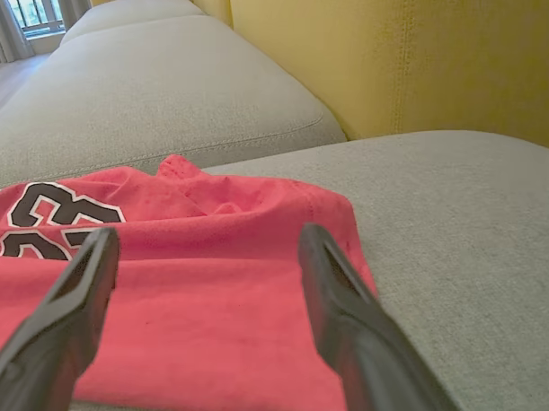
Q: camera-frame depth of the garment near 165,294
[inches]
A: 9.2 in.
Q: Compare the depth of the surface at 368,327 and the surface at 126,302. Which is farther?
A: The surface at 126,302.
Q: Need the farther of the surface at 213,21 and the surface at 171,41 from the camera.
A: The surface at 213,21.
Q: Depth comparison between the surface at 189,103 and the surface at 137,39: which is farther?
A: The surface at 137,39.
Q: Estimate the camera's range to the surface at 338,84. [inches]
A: 25.5 in.
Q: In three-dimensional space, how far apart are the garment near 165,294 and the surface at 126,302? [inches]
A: 0.8 in.
